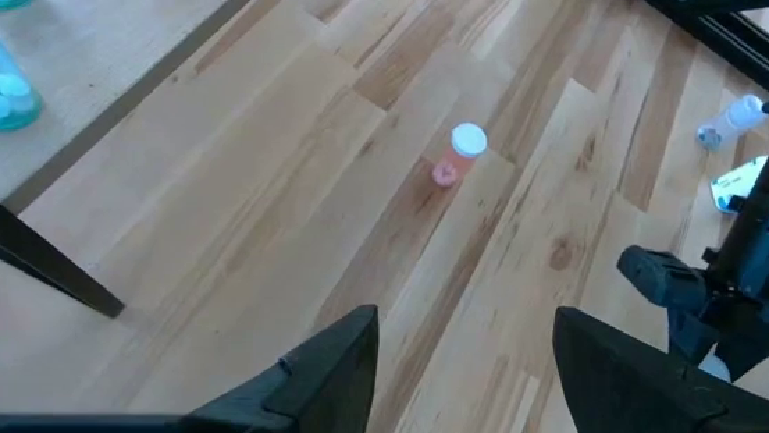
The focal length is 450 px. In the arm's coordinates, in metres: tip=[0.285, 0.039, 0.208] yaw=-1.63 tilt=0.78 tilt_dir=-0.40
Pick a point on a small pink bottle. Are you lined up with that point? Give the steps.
Small pink bottle: pixel (469, 137)
Where the gripper would land if it went straight down: (348, 394)
Offset right in the picture: about 0.069 m
Offset up in the picture: about 0.179 m
Picture right, in the arm's axes = (cos(yaw), sin(yaw)) = (cos(-1.63), sin(-1.63)) = (-0.059, -0.998)
Picture up, in the arm's axes = (-sin(yaw), cos(yaw)) = (0.998, -0.059)
Move = offset right * picture right + offset up * picture up = 0.069 * (-0.059, -0.998) + 0.179 * (0.998, -0.059) = (0.175, -0.079) m
Target = tip + move = (0.285, 0.039) + (0.175, -0.079) = (0.460, -0.040) m
Length of the move = sqrt(0.175^2 + (-0.079)^2) = 0.192 m
Lined up (within 0.02 m)? 0.192 >= 0.02, so no
